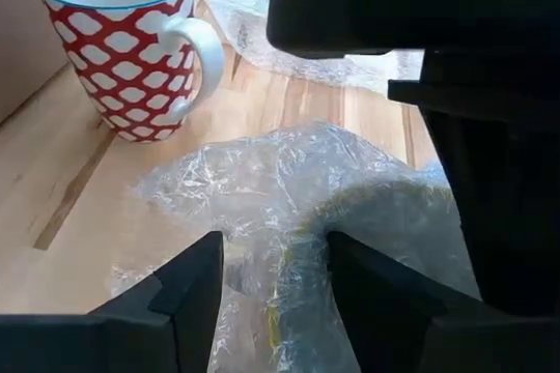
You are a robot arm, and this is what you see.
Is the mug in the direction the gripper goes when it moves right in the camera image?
no
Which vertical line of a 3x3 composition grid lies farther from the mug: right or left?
right
